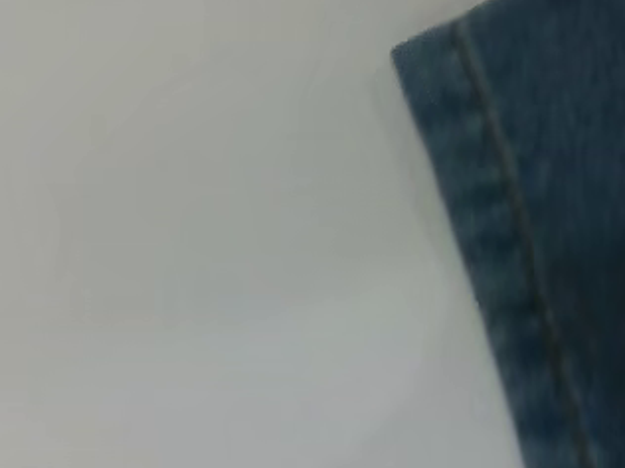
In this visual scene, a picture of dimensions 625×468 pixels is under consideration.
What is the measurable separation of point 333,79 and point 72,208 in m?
0.074

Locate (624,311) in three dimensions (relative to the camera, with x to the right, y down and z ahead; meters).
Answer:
(0.067, 0.016, 0.254)

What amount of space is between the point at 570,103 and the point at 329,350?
0.080 meters

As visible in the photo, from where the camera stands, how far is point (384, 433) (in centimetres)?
27.7

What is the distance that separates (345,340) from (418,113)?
0.056m

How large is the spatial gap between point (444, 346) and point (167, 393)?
6.9cm

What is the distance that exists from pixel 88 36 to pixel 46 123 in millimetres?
24

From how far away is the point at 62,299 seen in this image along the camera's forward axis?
12.10 inches

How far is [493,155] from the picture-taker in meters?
0.270

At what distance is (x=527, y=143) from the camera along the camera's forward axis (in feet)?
0.874

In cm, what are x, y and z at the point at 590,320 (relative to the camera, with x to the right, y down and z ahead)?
(6.0, 1.9, 25.6)

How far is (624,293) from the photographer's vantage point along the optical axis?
255 millimetres

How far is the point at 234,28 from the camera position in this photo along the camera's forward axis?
0.998 feet

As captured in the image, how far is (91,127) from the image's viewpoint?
312 millimetres

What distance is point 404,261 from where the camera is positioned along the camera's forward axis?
0.282m

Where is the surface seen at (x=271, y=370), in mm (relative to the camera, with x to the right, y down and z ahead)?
(-10, 32, 288)

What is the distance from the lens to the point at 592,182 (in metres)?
0.259
